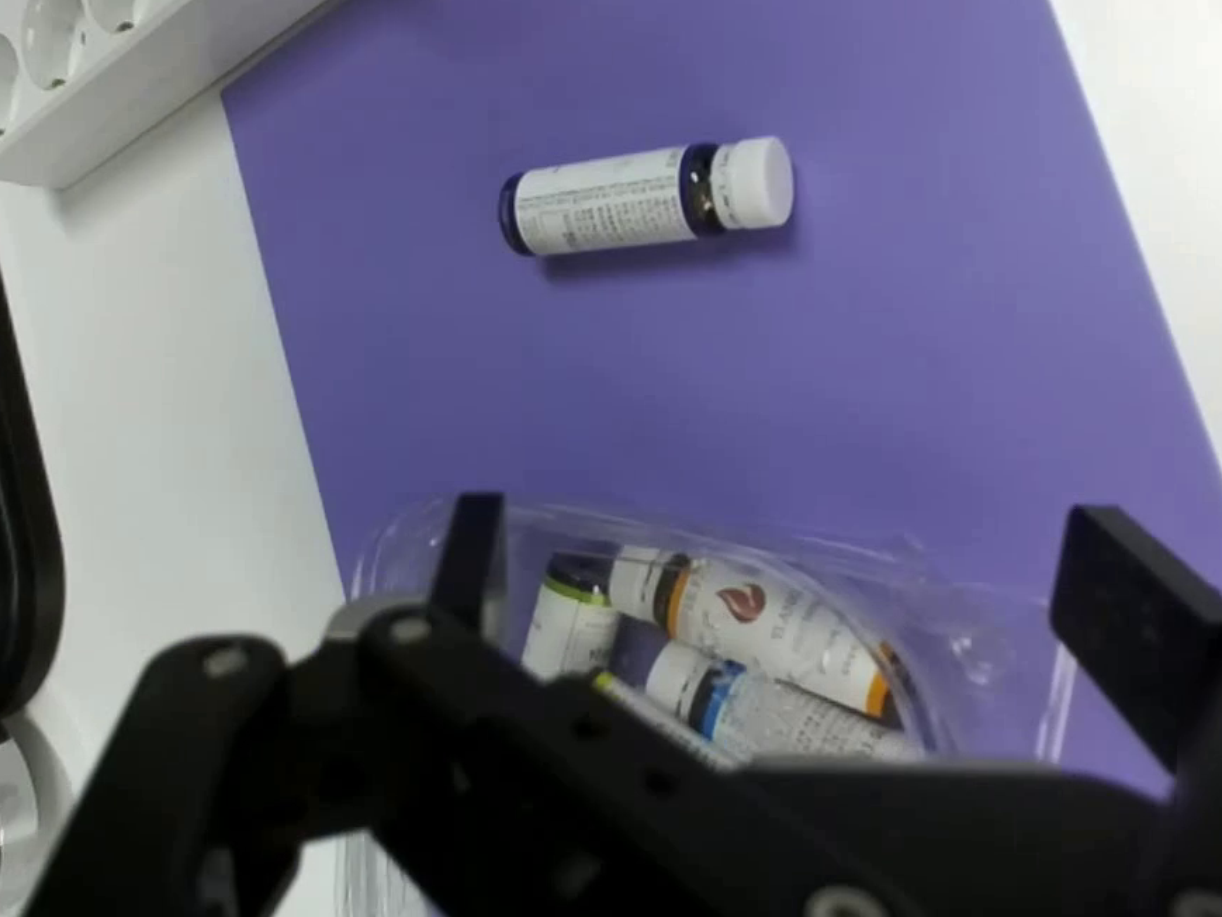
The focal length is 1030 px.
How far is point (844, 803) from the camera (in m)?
0.091
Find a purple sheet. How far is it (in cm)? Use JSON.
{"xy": [886, 369], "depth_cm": 25.7}
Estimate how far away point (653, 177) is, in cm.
26.2
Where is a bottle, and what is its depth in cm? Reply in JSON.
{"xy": [698, 190], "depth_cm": 25.6}
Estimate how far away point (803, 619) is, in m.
0.246
